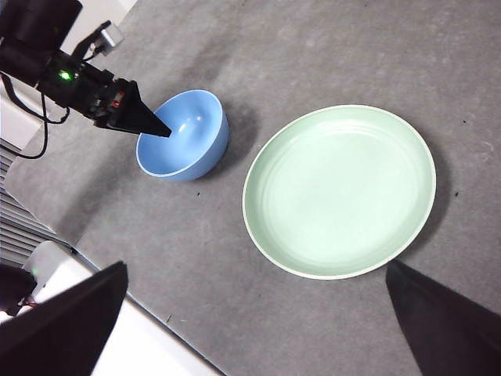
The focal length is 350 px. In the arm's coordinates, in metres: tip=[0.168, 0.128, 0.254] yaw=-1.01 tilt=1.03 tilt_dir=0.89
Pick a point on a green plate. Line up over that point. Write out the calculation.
Green plate: pixel (340, 186)
Where the gripper would land: (385, 359)
Gap right in the picture: about -0.013 m
Gap up in the picture: about 0.170 m
Picture right, in the arm's axes = (cos(yaw), sin(yaw)) = (cos(-1.01), sin(-1.01)) = (0.532, -0.847)
Picture up, in the arm's axes = (-sin(yaw), cos(yaw)) = (0.847, 0.532)
Move = gap right * picture right + gap up * picture up = -0.013 * (0.532, -0.847) + 0.170 * (0.847, 0.532) = (0.137, 0.101) m
New position = tip + move = (0.168, 0.128) + (0.137, 0.101) = (0.305, 0.229) m
Distance to move = sqrt(0.137^2 + 0.101^2) = 0.170 m
Lined up before the move (within 0.02 m)? 0.170 >= 0.02, so no
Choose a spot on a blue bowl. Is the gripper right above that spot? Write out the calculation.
Blue bowl: pixel (185, 156)
Where the gripper would land: (385, 359)
Gap right in the picture: about -0.222 m
Gap up in the picture: about 0.271 m
Picture right, in the arm's axes = (cos(yaw), sin(yaw)) = (cos(-1.01), sin(-1.01)) = (0.532, -0.847)
Picture up, in the arm's axes = (-sin(yaw), cos(yaw)) = (0.847, 0.532)
Move = gap right * picture right + gap up * picture up = -0.222 * (0.532, -0.847) + 0.271 * (0.847, 0.532) = (0.111, 0.332) m
New position = tip + move = (0.168, 0.128) + (0.111, 0.332) = (0.279, 0.460) m
Distance to move = sqrt(0.111^2 + 0.332^2) = 0.350 m
Lined up (within 0.02 m)? 0.350 >= 0.02, so no
